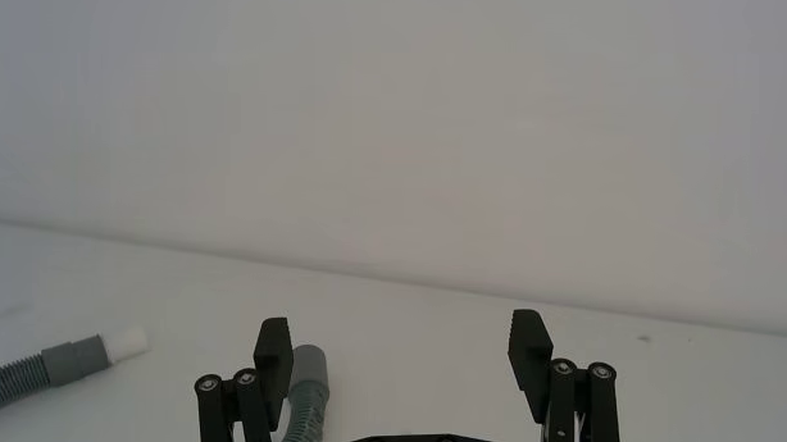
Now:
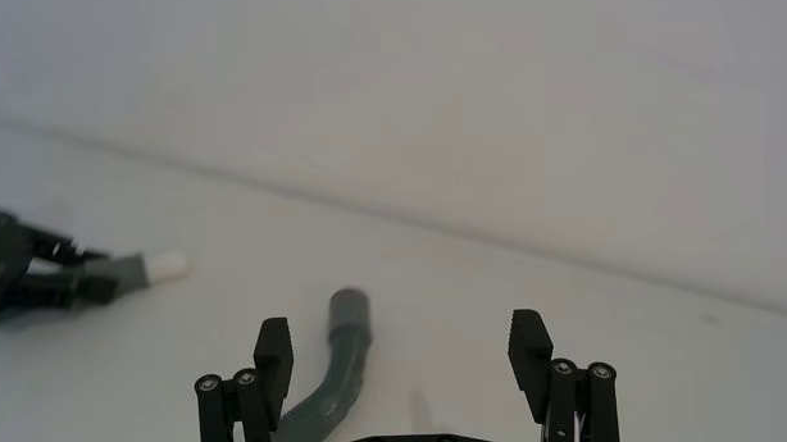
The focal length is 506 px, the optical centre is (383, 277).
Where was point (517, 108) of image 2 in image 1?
[444, 170]
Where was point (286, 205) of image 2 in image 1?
[240, 274]
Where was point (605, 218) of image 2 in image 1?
[536, 261]
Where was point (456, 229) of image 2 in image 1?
[404, 283]
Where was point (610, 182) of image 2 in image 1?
[536, 229]
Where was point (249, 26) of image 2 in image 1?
[194, 112]
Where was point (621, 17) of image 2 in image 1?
[522, 88]
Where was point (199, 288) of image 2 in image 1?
[158, 363]
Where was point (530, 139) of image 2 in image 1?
[459, 196]
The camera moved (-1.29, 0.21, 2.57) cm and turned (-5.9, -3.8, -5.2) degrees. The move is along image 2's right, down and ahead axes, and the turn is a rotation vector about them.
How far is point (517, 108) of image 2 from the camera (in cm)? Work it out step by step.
Same point in image 1: (444, 170)
Lens distortion: small
Without the rotation = (444, 170) rotated by (5.9, 3.8, 5.2) degrees = (493, 121)
Parallax in x = 493 - 517 = -24 px
Pixels from centre = 493 - 383 = 110 px
Depth = (focal length · move right - pixels from centre · move ahead) / parallax = (506 · (-1.29) - 110 · 2.57) / (-24) = (-652.74 - 282.7) / (-24) = -935.44 / (-24) = 39.0 cm
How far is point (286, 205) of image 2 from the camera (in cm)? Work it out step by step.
Same point in image 1: (240, 274)
Lens distortion: small
Without the rotation = (240, 274) rotated by (5.9, 3.8, 5.2) degrees = (278, 211)
Parallax in x = 278 - 286 = -8 px, too small to triangulate
Depth by eye ≈ 47.7 cm
